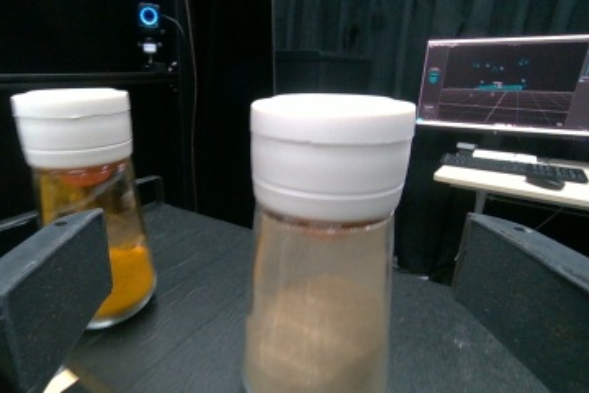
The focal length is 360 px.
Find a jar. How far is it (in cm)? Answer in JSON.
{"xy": [71, 120], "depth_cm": 17.0}
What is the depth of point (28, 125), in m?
0.172
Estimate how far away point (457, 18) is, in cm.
171.9
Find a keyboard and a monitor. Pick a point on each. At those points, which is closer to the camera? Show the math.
Keyboard: at (568, 174), depth ≈ 128.3 cm
Monitor: at (508, 85), depth ≈ 147.6 cm
Depths: 128.3 < 147.6
Answer: keyboard
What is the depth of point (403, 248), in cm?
209.5
